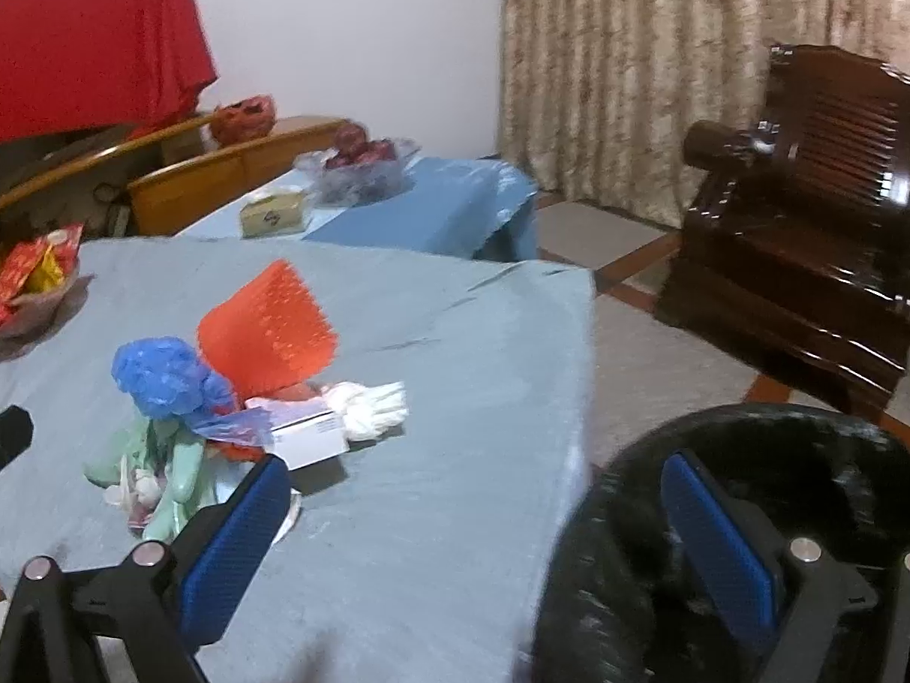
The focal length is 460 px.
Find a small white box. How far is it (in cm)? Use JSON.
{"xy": [307, 438], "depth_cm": 28.0}
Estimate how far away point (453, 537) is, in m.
0.272
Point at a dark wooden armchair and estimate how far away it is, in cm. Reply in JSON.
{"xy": [830, 231], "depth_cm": 121.0}
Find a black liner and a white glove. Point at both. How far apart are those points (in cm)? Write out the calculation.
Black liner: pixel (648, 612), depth ≈ 21.4 cm
White glove: pixel (371, 407), depth ≈ 33.7 cm
Gap across the image ≈ 20.5 cm
Depth gap = 33.7 - 21.4 = 12.3 cm
Total distance = √(gap across the image² + depth gap²) = √(20.5² + 12.3²) = 23.9 cm
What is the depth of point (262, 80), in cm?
157.6
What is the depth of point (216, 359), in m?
0.343
